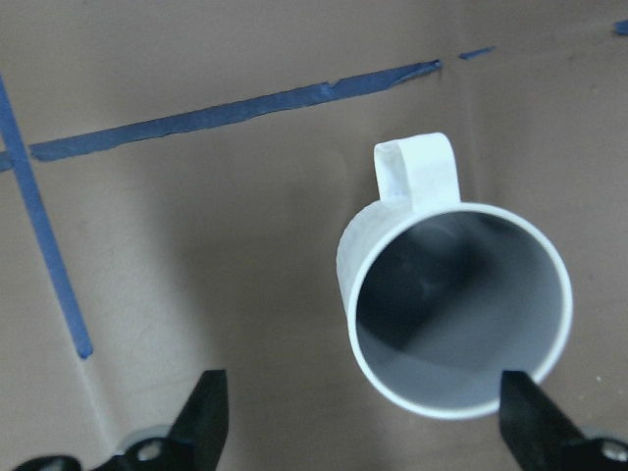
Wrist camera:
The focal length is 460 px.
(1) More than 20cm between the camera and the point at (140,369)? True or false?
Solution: True.
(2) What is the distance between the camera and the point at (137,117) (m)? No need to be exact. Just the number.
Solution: 0.24
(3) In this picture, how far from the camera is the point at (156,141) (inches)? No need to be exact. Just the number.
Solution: 10
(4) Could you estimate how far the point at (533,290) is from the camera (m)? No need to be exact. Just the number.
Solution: 0.20
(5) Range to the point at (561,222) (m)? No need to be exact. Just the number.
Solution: 0.27
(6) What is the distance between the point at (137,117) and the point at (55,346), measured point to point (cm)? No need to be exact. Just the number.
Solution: 14
